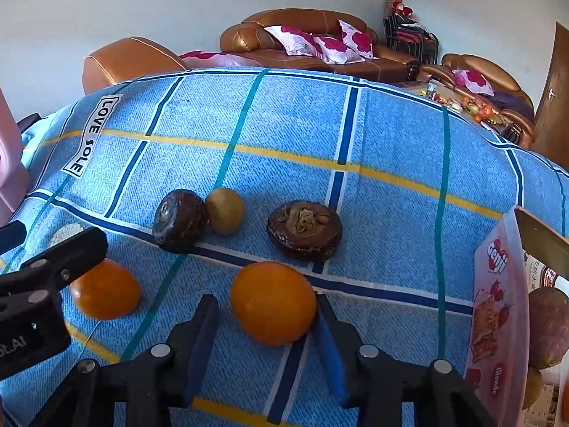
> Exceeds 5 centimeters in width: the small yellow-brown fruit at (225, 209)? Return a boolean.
false
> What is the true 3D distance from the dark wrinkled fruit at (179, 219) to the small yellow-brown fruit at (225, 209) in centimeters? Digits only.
2.7
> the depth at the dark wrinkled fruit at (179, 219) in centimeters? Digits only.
13.4
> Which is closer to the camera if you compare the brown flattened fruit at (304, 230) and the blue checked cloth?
brown flattened fruit
